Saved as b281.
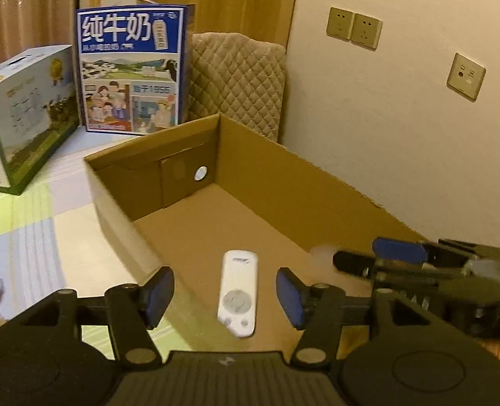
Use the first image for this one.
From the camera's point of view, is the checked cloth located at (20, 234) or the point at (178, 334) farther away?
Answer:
The checked cloth located at (20, 234)
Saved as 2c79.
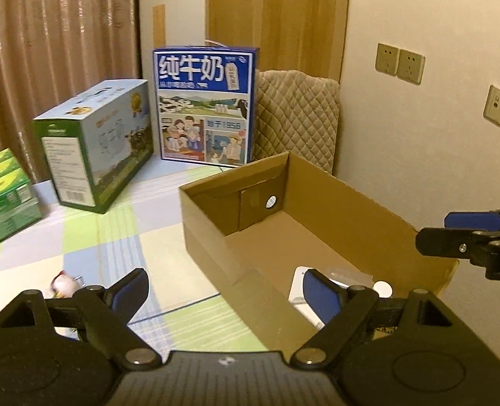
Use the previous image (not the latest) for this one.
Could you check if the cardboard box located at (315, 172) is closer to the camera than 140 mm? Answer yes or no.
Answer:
No
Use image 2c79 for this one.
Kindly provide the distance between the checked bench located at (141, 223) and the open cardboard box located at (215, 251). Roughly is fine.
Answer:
229 mm
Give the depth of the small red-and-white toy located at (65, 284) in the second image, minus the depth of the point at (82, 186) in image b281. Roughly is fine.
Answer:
-115 mm
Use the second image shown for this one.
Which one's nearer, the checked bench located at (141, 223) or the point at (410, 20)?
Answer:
The checked bench located at (141, 223)
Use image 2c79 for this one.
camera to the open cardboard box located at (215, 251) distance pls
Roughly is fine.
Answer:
358 mm
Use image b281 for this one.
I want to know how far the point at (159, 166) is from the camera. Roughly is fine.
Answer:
381 mm
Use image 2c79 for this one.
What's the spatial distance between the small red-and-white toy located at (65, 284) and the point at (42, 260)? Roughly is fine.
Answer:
147 mm
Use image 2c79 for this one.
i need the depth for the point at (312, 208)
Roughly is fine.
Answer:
505 mm
